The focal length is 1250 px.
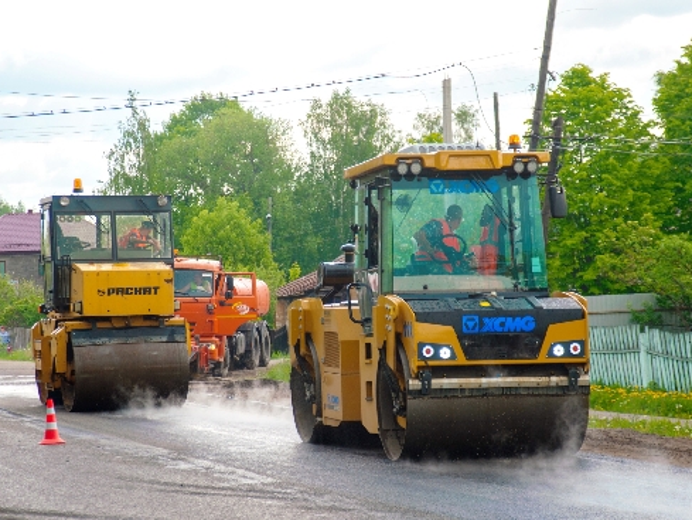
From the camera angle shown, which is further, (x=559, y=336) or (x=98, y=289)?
(x=98, y=289)

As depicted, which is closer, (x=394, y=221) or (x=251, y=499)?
(x=251, y=499)

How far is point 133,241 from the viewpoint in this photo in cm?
1964

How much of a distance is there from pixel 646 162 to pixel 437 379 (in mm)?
34452

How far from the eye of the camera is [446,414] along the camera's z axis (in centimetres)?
1073

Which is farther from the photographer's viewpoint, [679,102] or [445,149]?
[679,102]

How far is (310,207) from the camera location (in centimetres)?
7874

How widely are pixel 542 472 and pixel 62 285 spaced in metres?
10.7

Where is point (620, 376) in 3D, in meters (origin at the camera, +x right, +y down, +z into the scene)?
(5.43, 2.30, 24.68)

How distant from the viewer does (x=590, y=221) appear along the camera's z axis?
138 feet

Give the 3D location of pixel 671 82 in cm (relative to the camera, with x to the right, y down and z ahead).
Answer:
(1164, -632, 4460)

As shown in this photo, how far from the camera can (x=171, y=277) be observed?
19280 millimetres

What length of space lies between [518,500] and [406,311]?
7.26ft

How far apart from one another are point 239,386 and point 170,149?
180 feet

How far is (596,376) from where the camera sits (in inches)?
1001

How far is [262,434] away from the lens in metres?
15.1

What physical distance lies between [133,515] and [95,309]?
986 centimetres

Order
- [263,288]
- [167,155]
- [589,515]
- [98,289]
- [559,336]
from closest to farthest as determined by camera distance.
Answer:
[589,515] → [559,336] → [98,289] → [263,288] → [167,155]

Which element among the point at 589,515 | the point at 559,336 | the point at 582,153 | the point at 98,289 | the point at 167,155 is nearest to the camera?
the point at 589,515

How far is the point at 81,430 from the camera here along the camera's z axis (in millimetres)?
16010

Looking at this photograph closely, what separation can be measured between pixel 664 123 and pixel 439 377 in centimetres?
3605

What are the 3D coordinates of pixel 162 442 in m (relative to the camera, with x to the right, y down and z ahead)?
(-2.10, 2.09, 14.22)

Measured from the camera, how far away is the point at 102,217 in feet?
63.8
